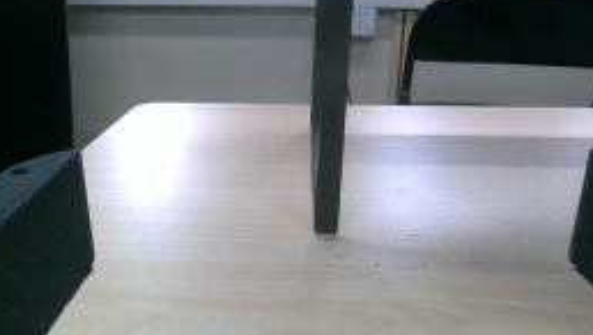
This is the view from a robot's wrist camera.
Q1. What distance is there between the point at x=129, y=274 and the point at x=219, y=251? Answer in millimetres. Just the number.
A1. 48

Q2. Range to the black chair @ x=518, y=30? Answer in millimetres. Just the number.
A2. 979

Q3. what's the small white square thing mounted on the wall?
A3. a power outlet

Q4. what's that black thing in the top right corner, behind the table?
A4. looks like a chair

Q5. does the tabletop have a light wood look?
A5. yes, it does

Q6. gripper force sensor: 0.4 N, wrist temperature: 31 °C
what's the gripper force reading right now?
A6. 0.4 N

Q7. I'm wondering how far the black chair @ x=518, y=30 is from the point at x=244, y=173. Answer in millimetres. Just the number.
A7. 820

